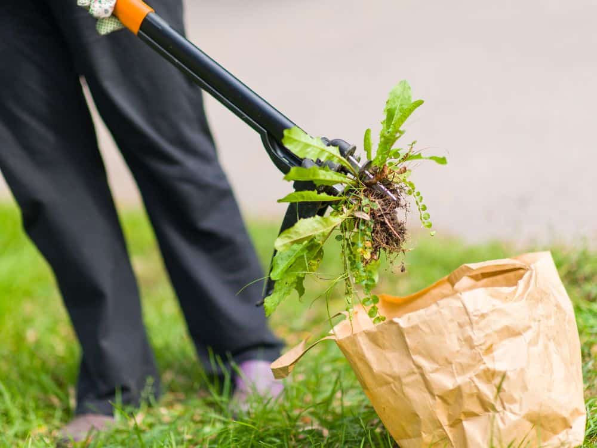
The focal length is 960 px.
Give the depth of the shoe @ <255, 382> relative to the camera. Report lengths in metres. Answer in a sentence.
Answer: The estimated depth of the shoe @ <255, 382> from the camera is 1.97 metres.
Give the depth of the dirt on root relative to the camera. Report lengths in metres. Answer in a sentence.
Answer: The estimated depth of the dirt on root from the camera is 1.50 metres.
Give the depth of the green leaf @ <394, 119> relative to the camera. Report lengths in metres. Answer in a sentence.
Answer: The estimated depth of the green leaf @ <394, 119> from the camera is 1.49 metres.
